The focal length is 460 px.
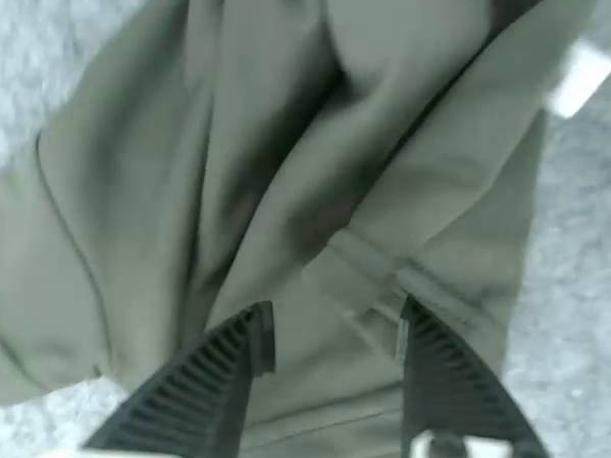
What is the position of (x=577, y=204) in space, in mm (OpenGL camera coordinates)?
(87, 8, -148)

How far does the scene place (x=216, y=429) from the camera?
0.09 m

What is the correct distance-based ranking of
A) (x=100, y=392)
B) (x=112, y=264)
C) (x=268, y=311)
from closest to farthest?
(x=268, y=311) < (x=112, y=264) < (x=100, y=392)

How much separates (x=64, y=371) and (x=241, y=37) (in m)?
0.12

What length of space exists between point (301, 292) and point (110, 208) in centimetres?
6.6

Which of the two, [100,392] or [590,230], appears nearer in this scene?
[590,230]

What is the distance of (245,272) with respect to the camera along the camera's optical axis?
0.14 m

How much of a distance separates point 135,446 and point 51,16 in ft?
0.47

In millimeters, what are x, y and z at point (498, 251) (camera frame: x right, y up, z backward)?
(59, -7, -142)

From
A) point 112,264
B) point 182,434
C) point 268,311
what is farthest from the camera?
point 112,264

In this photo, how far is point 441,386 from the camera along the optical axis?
9.4 cm

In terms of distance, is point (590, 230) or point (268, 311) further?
point (590, 230)

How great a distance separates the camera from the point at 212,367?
0.335ft

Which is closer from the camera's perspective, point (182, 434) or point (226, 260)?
point (182, 434)

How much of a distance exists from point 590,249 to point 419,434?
0.337ft

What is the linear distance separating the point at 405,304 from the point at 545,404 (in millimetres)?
73

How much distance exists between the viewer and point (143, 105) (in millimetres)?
142

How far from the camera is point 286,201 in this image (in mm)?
134

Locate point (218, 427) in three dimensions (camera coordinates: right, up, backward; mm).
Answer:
(-17, -38, -88)

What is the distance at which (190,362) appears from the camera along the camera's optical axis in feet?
0.34

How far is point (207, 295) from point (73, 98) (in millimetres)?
76

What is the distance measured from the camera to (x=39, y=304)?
0.494 feet

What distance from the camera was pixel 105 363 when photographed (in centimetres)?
15.4
